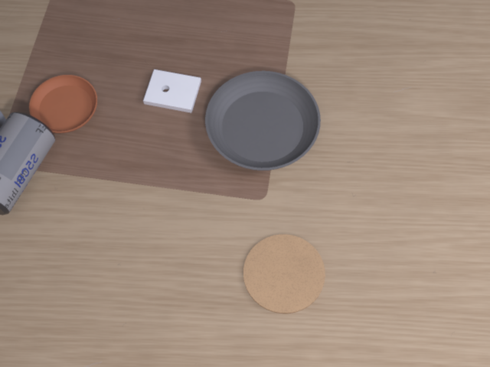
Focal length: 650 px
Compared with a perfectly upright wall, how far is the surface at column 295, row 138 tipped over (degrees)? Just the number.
89

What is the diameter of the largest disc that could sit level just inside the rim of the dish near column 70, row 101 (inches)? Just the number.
3.5

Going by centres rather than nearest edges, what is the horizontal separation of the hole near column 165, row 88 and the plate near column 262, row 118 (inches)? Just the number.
5.8

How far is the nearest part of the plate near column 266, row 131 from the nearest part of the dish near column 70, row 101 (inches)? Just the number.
6.0

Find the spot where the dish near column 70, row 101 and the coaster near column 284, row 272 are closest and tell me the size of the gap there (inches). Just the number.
11.3

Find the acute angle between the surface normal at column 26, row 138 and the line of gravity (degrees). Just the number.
32

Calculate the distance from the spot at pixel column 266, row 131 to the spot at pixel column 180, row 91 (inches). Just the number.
5.3

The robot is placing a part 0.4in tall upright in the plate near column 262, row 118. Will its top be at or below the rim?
yes

